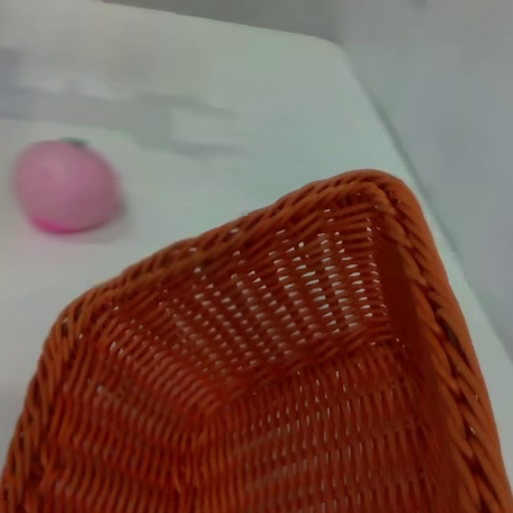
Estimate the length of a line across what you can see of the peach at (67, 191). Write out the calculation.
Physical span ≈ 6.3 cm
Edges: (54, 140), (78, 233)
Span in pixels = √((78 - 54)² + (233 - 140)²) = 96 px
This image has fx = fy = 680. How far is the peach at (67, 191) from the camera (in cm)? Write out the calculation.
Depth = focal length · physical span / span in pixels = 680 · 6.3 / 96 = 44.6 cm
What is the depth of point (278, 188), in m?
0.563
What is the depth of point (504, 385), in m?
0.475
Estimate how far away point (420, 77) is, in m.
0.629
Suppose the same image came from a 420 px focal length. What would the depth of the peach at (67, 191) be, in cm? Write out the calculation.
Depth = focal length · physical span / span in pixels = 420 · 6.3 / 96 = 27.6 cm
